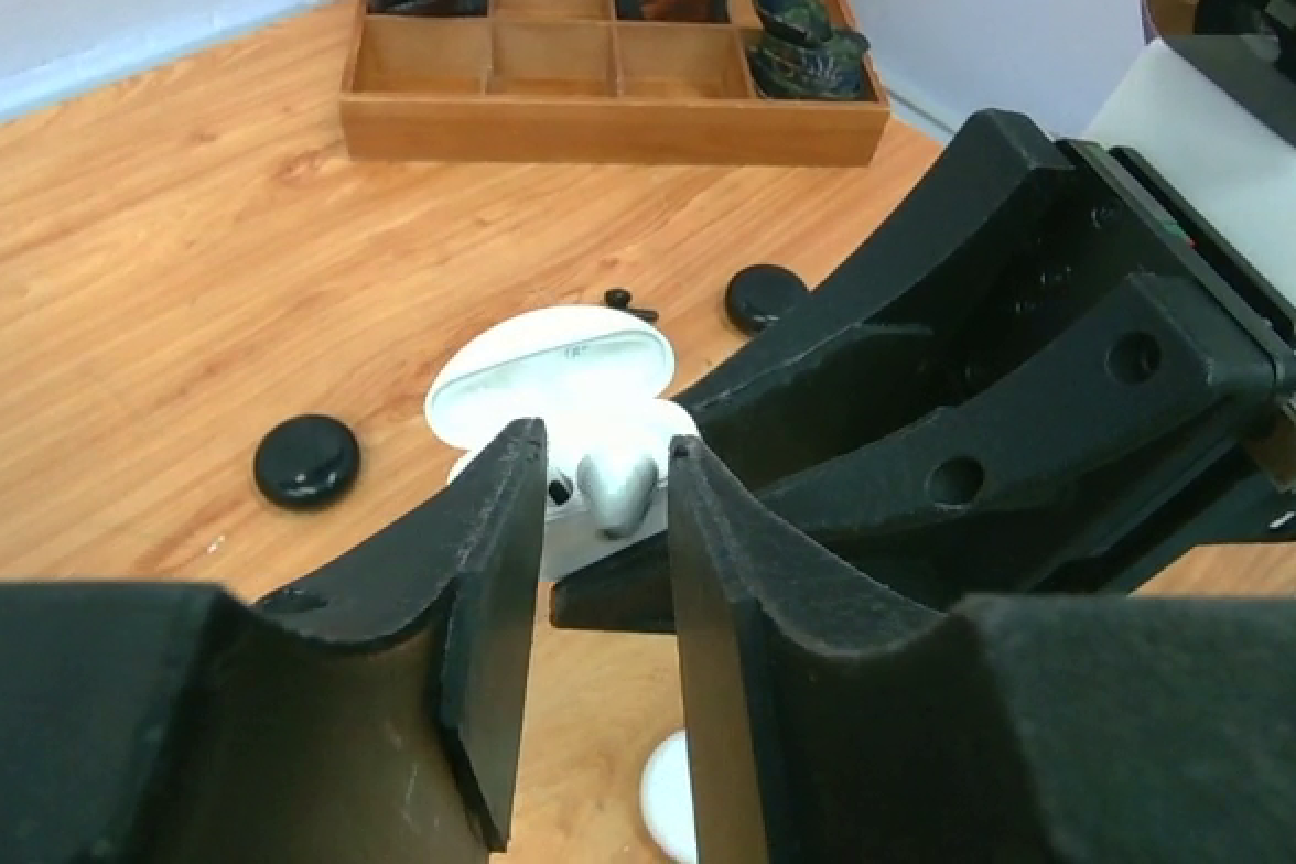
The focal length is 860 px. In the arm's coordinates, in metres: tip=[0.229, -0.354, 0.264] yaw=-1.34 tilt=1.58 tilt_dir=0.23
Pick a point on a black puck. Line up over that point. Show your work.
Black puck: at (309, 455)
Spot straight below the gripper: (598, 464)
Offset right in the image ≈ -0.126 m
Offset up in the image ≈ 0.133 m
Image right, in the arm's axes = (cos(yaw), sin(yaw)) = (cos(-1.34), sin(-1.34)) = (0.229, -0.973)
Image up, in the arm's axes = (-sin(yaw), cos(yaw)) = (0.973, 0.229)
Move = offset right * image right + offset up * image up = -0.126 * (0.229, -0.973) + 0.133 * (0.973, 0.229) = (0.101, 0.153) m
New position = tip + move = (0.229, -0.354) + (0.101, 0.153) = (0.330, -0.201) m
Distance to move = sqrt(0.101^2 + 0.153^2) = 0.183 m
Lined up to begin with (within 0.02 m)? 0.183 >= 0.02, so no
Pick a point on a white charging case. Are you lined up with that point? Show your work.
White charging case: at (587, 369)
Spot straight below the gripper: (598, 464)
Offset right in the image ≈ -0.003 m
Offset up in the image ≈ 0.016 m
Image right, in the arm's axes = (cos(yaw), sin(yaw)) = (cos(-1.34), sin(-1.34)) = (0.229, -0.973)
Image up, in the arm's axes = (-sin(yaw), cos(yaw)) = (0.973, 0.229)
Move = offset right * image right + offset up * image up = -0.003 * (0.229, -0.973) + 0.016 * (0.973, 0.229) = (0.015, 0.007) m
New position = tip + move = (0.229, -0.354) + (0.015, 0.007) = (0.244, -0.347) m
Distance to move = sqrt(0.015^2 + 0.007^2) = 0.017 m
Lined up (within 0.02 m)? 0.017 < 0.02, so yes
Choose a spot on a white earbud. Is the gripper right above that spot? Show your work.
White earbud: at (618, 472)
Spot straight below the gripper: (598, 464)
Offset right in the image ≈ 0.004 m
Offset up in the image ≈ -0.002 m
Image right, in the arm's axes = (cos(yaw), sin(yaw)) = (cos(-1.34), sin(-1.34)) = (0.229, -0.973)
Image up, in the arm's axes = (-sin(yaw), cos(yaw)) = (0.973, 0.229)
Move = offset right * image right + offset up * image up = 0.004 * (0.229, -0.973) + (-0.002) * (0.973, 0.229) = (-0.001, -0.004) m
New position = tip + move = (0.229, -0.354) + (-0.001, -0.004) = (0.228, -0.358) m
Distance to move = sqrt((-0.001)^2 + (-0.004)^2) = 0.004 m
Lined up (within 0.02 m)? 0.004 < 0.02, so yes
